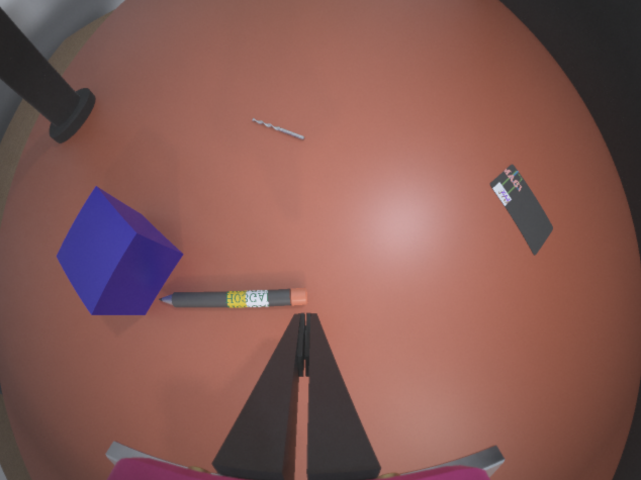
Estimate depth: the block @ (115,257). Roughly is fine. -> Roughly 12 centimetres.
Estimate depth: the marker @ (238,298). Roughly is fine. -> Roughly 16 centimetres.
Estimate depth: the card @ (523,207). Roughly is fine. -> Roughly 20 centimetres.
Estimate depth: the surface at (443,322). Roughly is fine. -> Roughly 17 centimetres.
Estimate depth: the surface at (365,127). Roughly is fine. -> Roughly 21 centimetres.
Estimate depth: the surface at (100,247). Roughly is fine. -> Roughly 12 centimetres.
